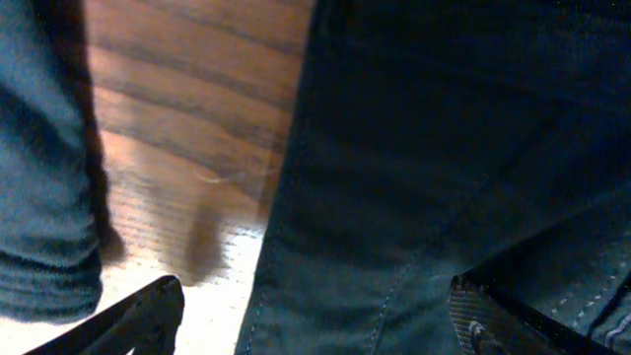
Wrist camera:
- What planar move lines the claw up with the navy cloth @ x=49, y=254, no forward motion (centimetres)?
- The offset is 6.6 centimetres left and 2.0 centimetres up.
